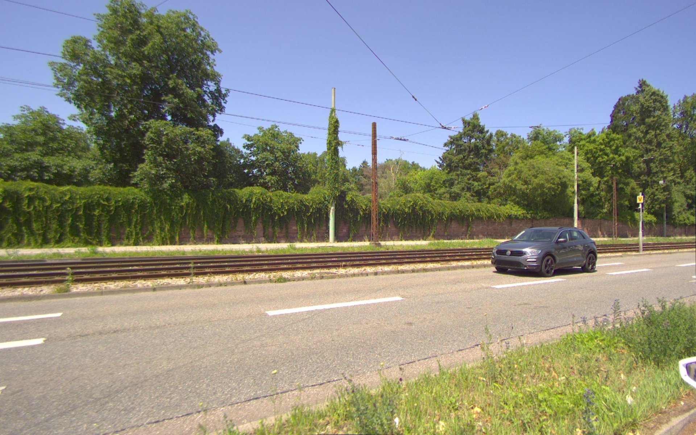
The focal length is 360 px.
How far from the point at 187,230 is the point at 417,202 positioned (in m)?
17.1

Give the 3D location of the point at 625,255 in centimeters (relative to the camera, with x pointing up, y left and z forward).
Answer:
(-173, -1391, 1809)

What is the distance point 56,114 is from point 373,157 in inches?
889

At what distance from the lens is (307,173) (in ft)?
89.4

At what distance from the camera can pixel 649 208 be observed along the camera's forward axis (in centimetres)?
5533

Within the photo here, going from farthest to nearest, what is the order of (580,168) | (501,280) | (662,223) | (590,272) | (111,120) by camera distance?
(662,223), (580,168), (111,120), (590,272), (501,280)

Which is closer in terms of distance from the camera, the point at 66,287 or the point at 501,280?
the point at 66,287

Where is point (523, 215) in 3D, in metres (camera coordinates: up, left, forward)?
(0.51, -18.10, 37.24)

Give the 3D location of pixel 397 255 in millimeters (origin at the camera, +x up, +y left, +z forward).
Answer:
(-1496, -2087, 15994)

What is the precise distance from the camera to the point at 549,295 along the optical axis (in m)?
7.56

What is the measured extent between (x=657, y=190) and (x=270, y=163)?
5780 centimetres

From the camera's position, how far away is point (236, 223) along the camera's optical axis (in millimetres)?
21831

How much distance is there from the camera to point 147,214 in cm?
1917

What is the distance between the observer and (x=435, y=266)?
12553mm

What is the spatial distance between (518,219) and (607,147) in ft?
60.6

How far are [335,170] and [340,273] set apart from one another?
14.8m

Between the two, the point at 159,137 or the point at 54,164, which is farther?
the point at 54,164

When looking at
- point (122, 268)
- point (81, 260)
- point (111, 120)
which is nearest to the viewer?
point (122, 268)

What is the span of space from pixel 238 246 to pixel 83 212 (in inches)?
311

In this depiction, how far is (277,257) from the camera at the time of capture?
1466 centimetres

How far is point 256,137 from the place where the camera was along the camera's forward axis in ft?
87.1

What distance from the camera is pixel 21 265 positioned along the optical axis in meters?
10.6

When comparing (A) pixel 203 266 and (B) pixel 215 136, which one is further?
(B) pixel 215 136
